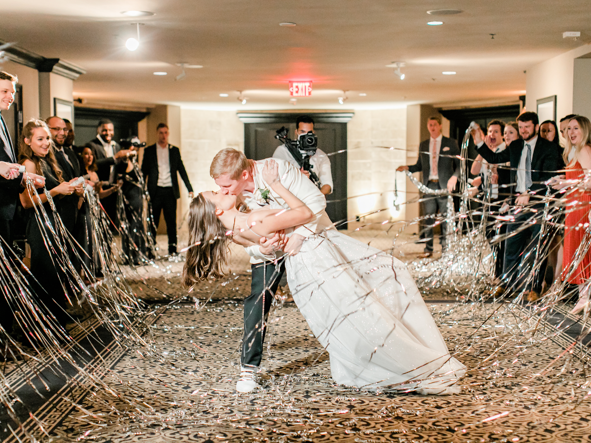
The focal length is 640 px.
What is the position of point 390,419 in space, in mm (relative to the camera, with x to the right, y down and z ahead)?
(394, 824, 2656)

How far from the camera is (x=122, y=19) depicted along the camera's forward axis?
5.12m

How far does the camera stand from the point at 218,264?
3211 mm

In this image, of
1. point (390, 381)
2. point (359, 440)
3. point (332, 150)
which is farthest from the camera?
point (332, 150)

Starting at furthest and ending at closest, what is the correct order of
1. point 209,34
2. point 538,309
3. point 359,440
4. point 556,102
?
point 556,102 > point 209,34 > point 538,309 > point 359,440

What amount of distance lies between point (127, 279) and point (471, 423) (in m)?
4.45

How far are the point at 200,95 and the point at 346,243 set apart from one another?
843 centimetres

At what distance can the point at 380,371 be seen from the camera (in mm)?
2997

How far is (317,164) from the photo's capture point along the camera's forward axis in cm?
551

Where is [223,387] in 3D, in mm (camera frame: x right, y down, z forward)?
(-350, 809, 3097)

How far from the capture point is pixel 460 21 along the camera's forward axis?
16.9ft

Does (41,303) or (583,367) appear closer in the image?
(583,367)

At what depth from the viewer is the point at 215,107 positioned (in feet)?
43.2

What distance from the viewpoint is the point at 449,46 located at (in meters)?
6.35

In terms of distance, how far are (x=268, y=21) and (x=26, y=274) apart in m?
2.70

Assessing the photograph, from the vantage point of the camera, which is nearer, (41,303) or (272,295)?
(272,295)

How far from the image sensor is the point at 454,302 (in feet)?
17.4

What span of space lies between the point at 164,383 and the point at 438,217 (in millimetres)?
1608

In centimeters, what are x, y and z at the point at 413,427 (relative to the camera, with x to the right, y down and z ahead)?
(47, 83, 257)

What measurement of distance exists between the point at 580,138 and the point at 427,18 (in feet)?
4.92

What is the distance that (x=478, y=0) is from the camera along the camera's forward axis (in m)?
4.48

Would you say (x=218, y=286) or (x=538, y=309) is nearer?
(x=538, y=309)

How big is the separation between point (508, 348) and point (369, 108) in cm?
1003
